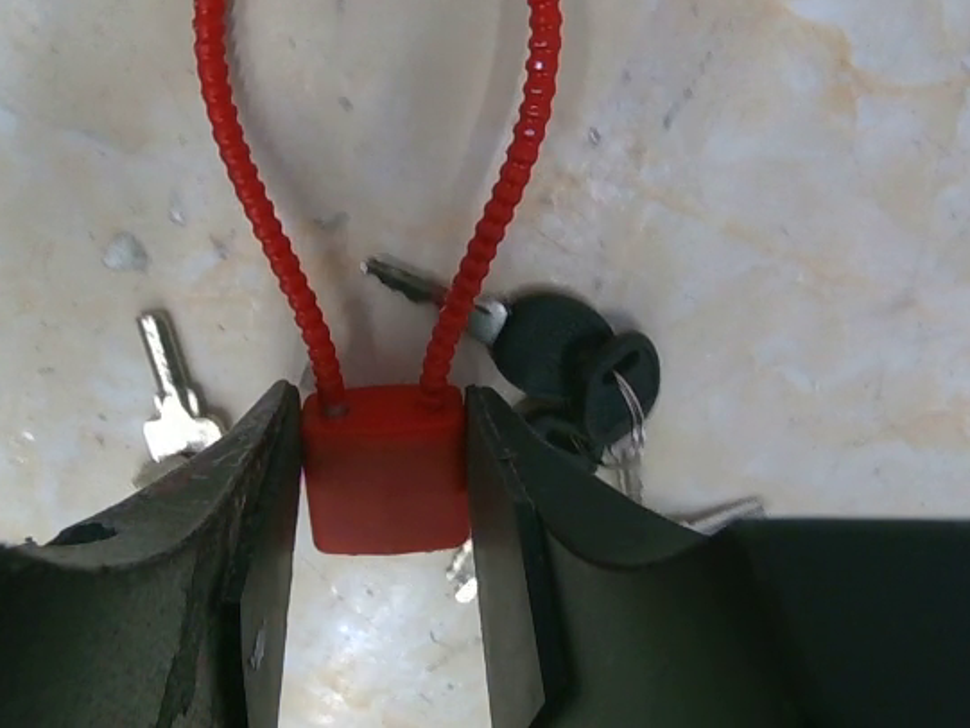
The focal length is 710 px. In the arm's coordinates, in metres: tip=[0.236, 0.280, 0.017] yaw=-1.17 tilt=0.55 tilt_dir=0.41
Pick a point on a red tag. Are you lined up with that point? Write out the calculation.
Red tag: pixel (384, 467)
Going straight down, the gripper lands at: (392, 398)
Gap right in the image ≈ -0.002 m
Gap up in the image ≈ -0.007 m
Image right, in the arm's axes = (cos(yaw), sin(yaw)) = (cos(-1.17), sin(-1.17)) = (0.390, -0.921)
Image up, in the arm's axes = (-sin(yaw), cos(yaw)) = (0.921, 0.390)
Move = gap right × image right + gap up × image up = -0.002 × (0.390, -0.921) + (-0.007) × (0.921, 0.390) = (-0.007, -0.001) m
Goal = tip + move = (0.236, 0.280) + (-0.007, -0.001) = (0.229, 0.279) m
Distance to move = √((-0.007)² + (-0.001)²) = 0.007 m
Lined up (within 0.02 m)? 0.007 < 0.02, so yes
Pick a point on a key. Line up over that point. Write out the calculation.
Key: pixel (181, 427)
Going straight down, the gripper lands at: (392, 398)
Gap right in the image ≈ -0.047 m
Gap up in the image ≈ -0.008 m
Image right, in the arm's axes = (cos(yaw), sin(yaw)) = (cos(-1.17), sin(-1.17)) = (0.390, -0.921)
Image up, in the arm's axes = (-sin(yaw), cos(yaw)) = (0.921, 0.390)
Move = gap right × image right + gap up × image up = -0.047 × (0.390, -0.921) + (-0.008) × (0.921, 0.390) = (-0.026, 0.040) m
Goal = tip + move = (0.236, 0.280) + (-0.026, 0.040) = (0.210, 0.320) m
Distance to move = √((-0.026)² + 0.040²) = 0.048 m
Lined up already (within 0.02 m)? 0.048 ≥ 0.02, so no
